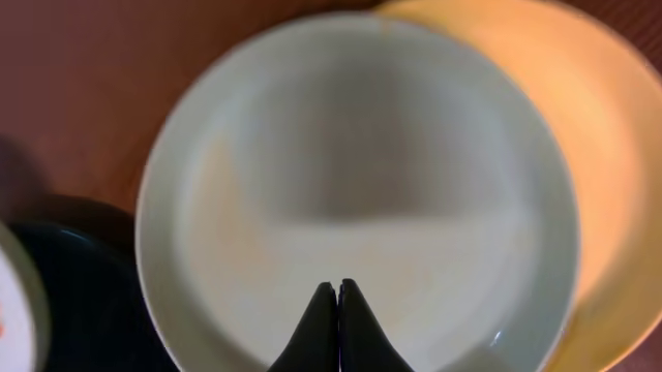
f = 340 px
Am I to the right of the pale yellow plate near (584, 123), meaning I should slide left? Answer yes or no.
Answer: no
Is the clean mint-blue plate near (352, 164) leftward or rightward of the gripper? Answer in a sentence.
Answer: Relative to the gripper, the clean mint-blue plate near (352, 164) is on the right.
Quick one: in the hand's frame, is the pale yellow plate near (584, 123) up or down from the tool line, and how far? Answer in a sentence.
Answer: In the gripper's frame, the vertical correction needed to align with the pale yellow plate near (584, 123) is 3.5 cm up.
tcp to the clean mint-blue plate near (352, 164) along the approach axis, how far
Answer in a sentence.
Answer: In the pointing direction, the distance still to close between the jaws and the clean mint-blue plate near (352, 164) is 9.1 cm.
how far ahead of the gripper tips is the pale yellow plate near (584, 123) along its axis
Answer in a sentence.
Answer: The gripper's remaining advance to be level with the pale yellow plate near (584, 123) is 7.2 cm.
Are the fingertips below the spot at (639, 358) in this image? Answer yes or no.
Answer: No.
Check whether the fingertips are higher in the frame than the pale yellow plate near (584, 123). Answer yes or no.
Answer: No.
